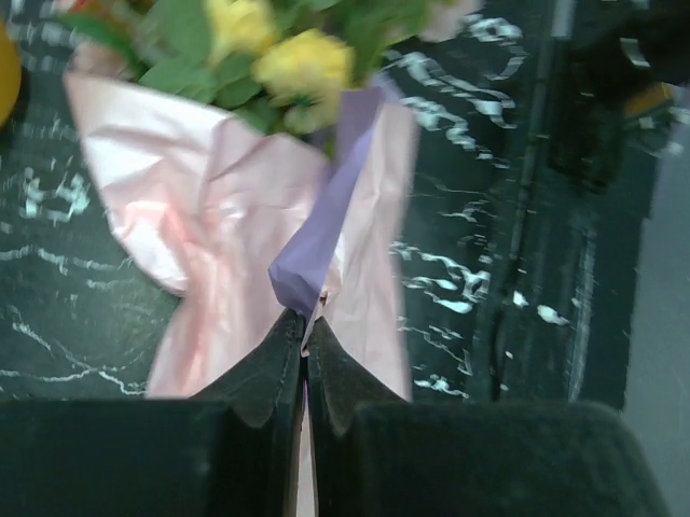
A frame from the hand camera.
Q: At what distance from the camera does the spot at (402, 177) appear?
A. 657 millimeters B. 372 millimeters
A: B
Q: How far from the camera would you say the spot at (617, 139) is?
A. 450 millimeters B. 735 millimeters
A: A
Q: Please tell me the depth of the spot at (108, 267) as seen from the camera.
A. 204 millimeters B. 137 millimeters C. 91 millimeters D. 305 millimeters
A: D
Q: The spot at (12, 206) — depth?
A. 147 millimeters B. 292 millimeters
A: B
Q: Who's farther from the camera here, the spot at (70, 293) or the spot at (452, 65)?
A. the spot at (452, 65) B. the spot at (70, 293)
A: A
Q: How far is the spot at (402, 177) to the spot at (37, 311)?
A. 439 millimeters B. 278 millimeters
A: B
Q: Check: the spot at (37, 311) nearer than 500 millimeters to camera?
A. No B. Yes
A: B
